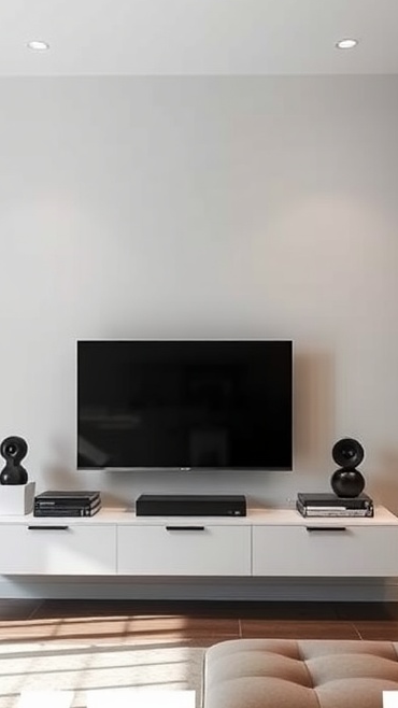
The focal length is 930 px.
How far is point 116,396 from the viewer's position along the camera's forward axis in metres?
4.69

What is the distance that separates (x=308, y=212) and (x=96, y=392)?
4.66 ft

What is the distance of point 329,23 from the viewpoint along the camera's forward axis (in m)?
4.14

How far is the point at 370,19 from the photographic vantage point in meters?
4.10

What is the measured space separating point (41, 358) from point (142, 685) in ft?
6.61

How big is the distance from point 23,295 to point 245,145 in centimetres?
138

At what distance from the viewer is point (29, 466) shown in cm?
479

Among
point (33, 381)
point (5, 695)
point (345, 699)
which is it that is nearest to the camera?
point (345, 699)

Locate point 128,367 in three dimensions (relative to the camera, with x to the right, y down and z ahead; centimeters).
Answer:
(-36, 7, 469)

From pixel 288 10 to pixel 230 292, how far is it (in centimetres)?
141

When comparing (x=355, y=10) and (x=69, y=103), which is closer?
(x=355, y=10)

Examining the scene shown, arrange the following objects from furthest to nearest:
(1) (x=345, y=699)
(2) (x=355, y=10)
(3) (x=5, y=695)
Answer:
(2) (x=355, y=10) → (3) (x=5, y=695) → (1) (x=345, y=699)

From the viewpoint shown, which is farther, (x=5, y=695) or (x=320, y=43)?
(x=320, y=43)

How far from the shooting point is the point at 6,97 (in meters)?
4.88

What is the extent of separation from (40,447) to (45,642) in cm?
118

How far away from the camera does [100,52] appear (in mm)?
4501

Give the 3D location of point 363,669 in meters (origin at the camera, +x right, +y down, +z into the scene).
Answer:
(0.39, 0.74, 2.16)

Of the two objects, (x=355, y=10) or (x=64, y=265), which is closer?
(x=355, y=10)

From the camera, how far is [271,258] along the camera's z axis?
4811mm

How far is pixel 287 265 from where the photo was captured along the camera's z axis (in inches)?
189

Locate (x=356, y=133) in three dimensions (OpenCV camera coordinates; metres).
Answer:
(0.80, -1.12, 4.83)

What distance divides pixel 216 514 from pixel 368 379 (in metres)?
1.06

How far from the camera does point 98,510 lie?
181 inches
